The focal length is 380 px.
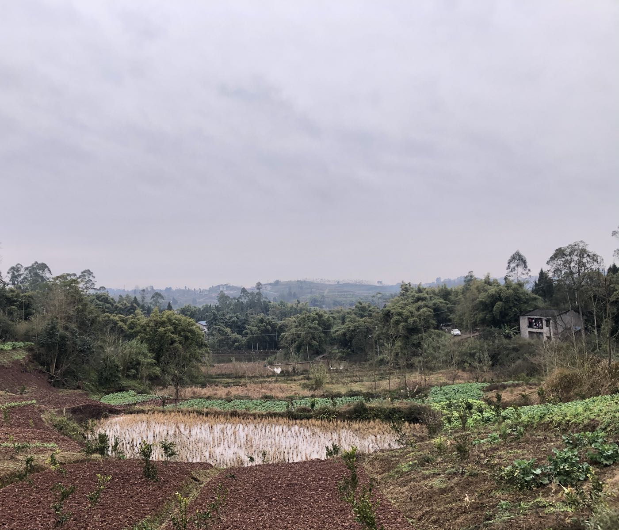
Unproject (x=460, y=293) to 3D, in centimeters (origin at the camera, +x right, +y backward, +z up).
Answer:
(2055, -5194, -391)

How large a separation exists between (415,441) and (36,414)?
12183 millimetres

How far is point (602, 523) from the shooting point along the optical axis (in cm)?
334

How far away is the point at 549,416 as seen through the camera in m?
7.85

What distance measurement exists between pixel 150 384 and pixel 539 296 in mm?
41066

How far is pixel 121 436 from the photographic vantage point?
12.5 meters

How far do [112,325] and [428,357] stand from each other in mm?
28691

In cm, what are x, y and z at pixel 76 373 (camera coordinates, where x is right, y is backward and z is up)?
(-1465, -2402, -682)

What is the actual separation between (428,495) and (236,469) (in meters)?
4.69

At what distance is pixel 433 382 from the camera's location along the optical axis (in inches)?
981

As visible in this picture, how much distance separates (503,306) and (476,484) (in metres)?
36.8

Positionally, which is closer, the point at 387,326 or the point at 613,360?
the point at 613,360

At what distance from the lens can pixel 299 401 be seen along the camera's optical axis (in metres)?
19.5

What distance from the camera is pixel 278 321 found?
223ft

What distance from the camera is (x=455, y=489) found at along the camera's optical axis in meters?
5.78

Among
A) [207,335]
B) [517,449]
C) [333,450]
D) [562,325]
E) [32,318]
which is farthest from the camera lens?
[207,335]

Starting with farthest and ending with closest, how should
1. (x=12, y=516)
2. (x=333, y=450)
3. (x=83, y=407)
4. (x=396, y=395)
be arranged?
(x=396, y=395), (x=83, y=407), (x=333, y=450), (x=12, y=516)

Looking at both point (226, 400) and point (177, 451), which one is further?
point (226, 400)

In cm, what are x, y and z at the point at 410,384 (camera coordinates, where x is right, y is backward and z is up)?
(585, -2209, -694)

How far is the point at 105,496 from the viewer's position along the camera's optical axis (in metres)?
6.44

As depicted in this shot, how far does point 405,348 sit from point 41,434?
108 feet

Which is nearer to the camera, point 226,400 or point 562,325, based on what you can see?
point 226,400

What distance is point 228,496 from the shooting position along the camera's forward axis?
6.80 m
